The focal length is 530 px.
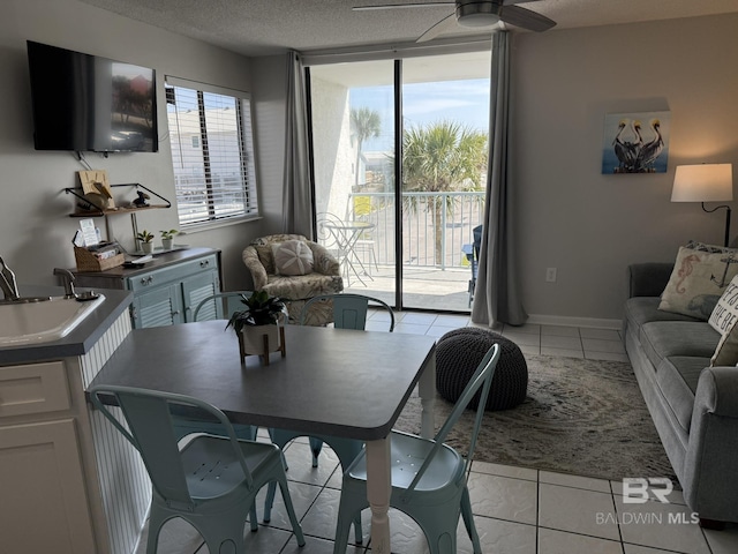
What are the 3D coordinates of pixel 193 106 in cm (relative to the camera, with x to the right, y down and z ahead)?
(-146, -142, 439)

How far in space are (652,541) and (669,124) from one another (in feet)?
10.7

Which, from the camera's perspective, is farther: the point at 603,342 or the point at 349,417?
the point at 603,342

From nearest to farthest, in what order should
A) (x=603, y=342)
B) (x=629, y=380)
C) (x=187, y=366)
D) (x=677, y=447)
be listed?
(x=187, y=366)
(x=677, y=447)
(x=629, y=380)
(x=603, y=342)

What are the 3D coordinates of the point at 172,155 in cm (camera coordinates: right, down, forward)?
(-155, -96, 414)

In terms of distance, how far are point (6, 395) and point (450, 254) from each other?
4.89 metres

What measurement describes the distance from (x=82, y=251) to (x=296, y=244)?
197 centimetres

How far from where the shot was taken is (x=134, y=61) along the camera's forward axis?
369 cm

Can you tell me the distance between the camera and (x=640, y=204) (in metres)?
4.26

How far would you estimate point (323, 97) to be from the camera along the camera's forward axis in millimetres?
5383

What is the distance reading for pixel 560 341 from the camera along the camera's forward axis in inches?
165

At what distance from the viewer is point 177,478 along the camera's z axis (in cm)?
151

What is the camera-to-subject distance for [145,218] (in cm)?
386

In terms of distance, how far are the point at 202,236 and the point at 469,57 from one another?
2857 mm

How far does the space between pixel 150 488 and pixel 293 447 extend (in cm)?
73

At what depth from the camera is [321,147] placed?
17.8ft

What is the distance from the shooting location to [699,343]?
2701mm

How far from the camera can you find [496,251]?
4496 mm

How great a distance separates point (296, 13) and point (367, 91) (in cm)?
154

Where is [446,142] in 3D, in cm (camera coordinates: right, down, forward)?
(77, -133, 521)

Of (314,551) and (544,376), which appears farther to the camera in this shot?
(544,376)

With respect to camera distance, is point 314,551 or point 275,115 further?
point 275,115

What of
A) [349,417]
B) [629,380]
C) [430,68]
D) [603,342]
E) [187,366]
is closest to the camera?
[349,417]
